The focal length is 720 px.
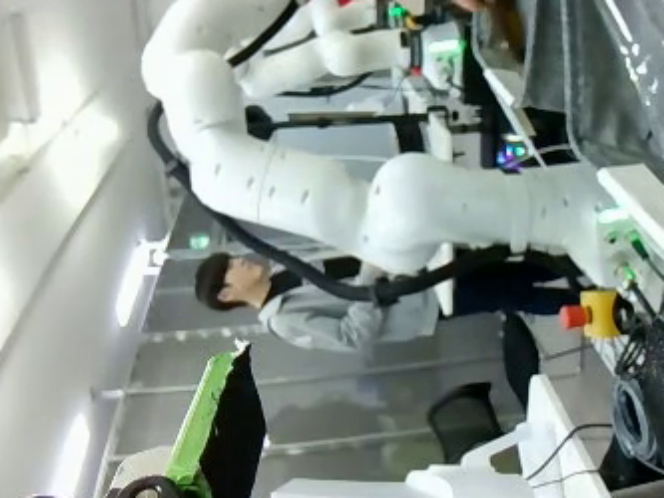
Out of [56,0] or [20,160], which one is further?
[56,0]

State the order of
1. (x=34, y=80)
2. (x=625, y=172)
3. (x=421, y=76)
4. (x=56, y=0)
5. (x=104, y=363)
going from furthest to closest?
(x=104, y=363), (x=56, y=0), (x=34, y=80), (x=421, y=76), (x=625, y=172)

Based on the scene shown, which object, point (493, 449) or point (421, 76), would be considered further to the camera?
point (421, 76)

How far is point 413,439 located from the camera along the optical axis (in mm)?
4159

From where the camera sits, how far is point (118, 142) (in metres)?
4.62

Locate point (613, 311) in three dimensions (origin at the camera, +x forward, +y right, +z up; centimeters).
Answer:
(104.9, 42.6, -10.2)

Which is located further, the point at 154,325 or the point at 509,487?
the point at 154,325

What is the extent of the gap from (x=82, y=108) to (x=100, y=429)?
1812 mm

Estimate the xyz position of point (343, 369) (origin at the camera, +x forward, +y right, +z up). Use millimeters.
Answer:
(4654, 68, -781)

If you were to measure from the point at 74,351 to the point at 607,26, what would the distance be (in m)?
3.59

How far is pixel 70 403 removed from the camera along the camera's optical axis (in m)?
3.58

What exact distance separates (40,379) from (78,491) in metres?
0.69

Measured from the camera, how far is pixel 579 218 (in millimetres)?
931

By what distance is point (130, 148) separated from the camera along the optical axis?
194.21 inches

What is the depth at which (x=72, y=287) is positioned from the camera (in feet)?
12.46

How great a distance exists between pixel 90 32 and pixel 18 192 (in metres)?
1.51

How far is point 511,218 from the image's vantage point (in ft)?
3.03

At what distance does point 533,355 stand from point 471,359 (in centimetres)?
184.7

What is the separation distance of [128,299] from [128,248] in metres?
0.37

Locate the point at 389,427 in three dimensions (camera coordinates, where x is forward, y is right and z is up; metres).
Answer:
(4.235, 0.328, -1.067)

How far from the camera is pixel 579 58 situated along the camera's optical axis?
607 millimetres

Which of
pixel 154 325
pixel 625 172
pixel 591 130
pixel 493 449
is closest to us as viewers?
pixel 625 172

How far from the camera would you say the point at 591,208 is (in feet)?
3.03
